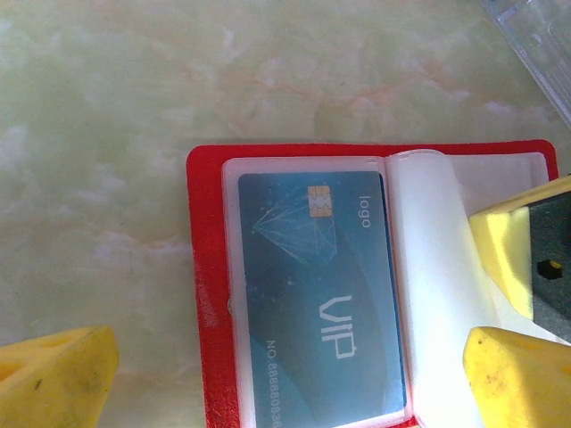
Input: Is the red card holder seen at (x=207, y=294) or the spot at pixel (x=288, y=12) the nearer one?
Output: the red card holder seen at (x=207, y=294)
Input: The spot at pixel (x=344, y=135): less than 250 mm from camera? Answer yes or no.
Output: yes
Input: Could you estimate how far the spot at pixel (x=152, y=358) is from the camera?
Output: 114 mm
Input: Need to know the nearer one: the spot at pixel (x=496, y=125) or the spot at pixel (x=91, y=155).
Output: the spot at pixel (x=91, y=155)
Input: Estimate the real-world distance between the red card holder seen at (x=207, y=294) and the spot at pixel (x=249, y=18).
Output: 107 mm
